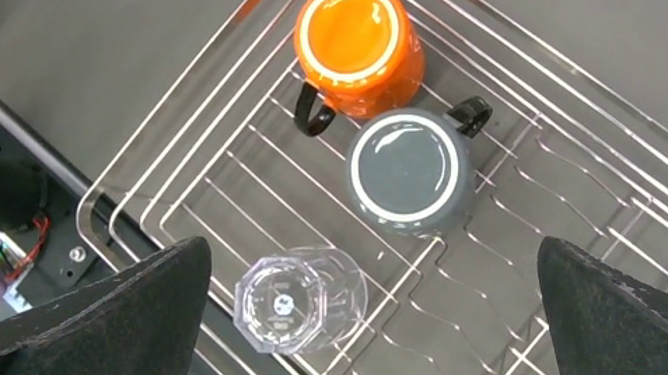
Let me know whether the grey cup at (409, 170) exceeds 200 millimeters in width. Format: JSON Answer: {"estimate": false}
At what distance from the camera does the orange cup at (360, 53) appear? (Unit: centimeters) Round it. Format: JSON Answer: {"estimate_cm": 38}
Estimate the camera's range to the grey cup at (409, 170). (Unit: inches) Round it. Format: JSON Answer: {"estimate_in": 14}
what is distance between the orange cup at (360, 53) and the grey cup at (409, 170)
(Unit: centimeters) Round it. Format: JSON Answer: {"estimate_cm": 9}
